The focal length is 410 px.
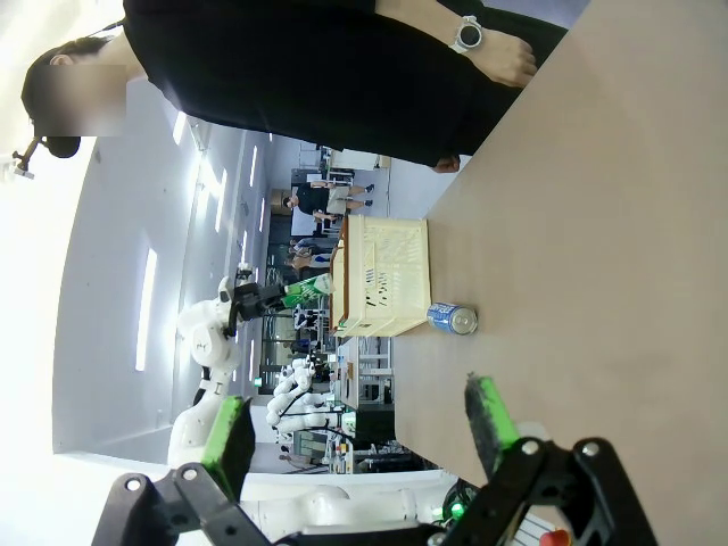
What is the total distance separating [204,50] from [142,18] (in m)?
0.12

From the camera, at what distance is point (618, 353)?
0.33m

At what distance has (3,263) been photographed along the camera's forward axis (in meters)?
1.46

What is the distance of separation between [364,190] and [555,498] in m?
4.76

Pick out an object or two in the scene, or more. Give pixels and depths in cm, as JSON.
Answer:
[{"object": "blue can", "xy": [454, 319], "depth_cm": 65.5}]

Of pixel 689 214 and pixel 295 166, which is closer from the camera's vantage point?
pixel 689 214

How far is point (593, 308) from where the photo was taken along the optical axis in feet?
1.21

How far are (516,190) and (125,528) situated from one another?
57.2 cm

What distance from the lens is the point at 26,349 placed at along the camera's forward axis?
5.339 ft

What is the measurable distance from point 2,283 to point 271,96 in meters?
1.82

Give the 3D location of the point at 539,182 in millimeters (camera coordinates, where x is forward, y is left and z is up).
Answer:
(477, -227, 130)

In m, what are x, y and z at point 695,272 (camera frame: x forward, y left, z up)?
(0.236, -0.251, 0.010)

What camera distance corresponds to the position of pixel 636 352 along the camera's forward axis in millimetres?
300

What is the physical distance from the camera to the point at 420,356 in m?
1.01

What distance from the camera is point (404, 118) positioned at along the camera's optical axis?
2.082 ft

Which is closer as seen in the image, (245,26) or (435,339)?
(245,26)

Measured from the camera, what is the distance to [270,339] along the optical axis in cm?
459.5

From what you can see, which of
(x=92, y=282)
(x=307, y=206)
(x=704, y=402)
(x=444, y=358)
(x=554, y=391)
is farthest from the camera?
(x=307, y=206)
